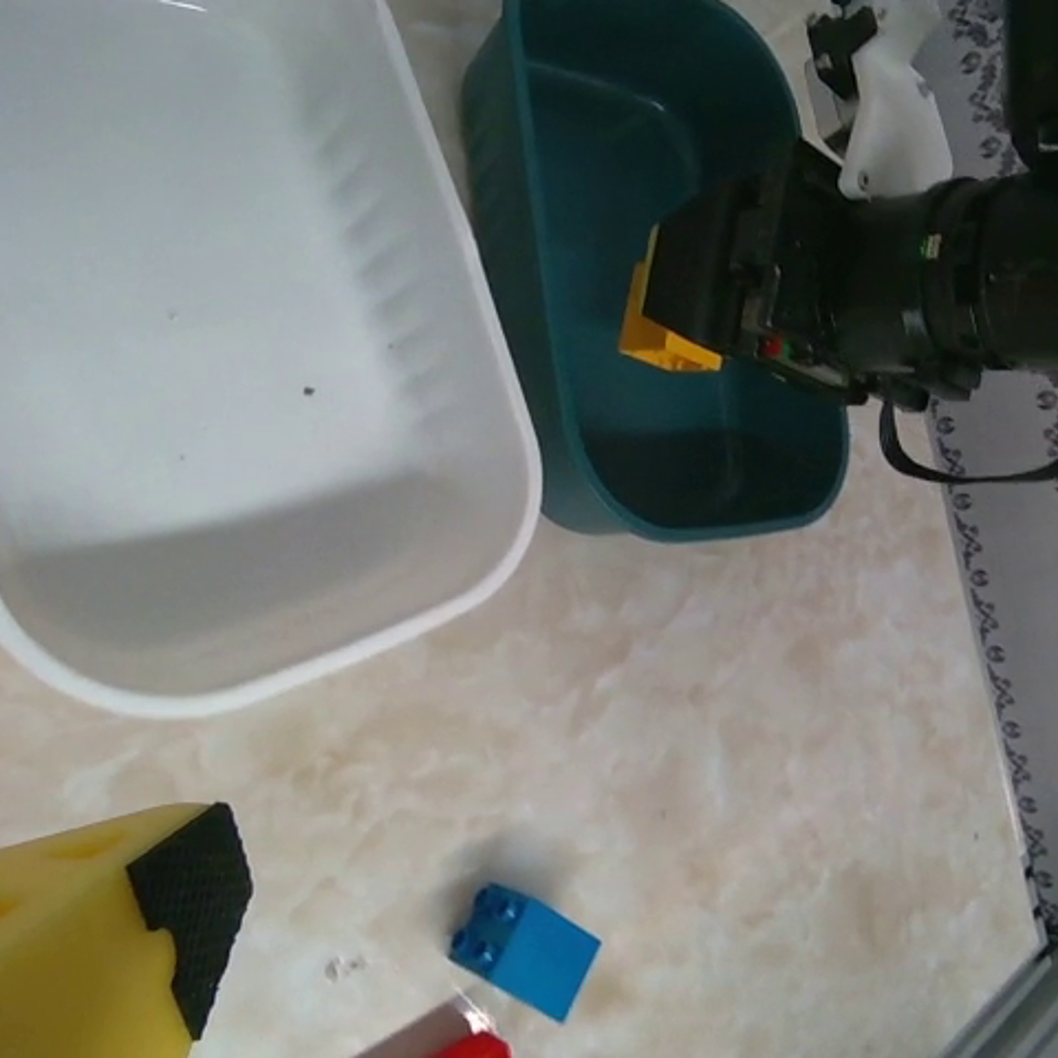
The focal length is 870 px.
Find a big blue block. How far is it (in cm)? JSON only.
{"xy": [516, 942], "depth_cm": 30.8}
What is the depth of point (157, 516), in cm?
27.8
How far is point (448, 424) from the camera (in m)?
0.320
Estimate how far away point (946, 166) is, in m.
0.309
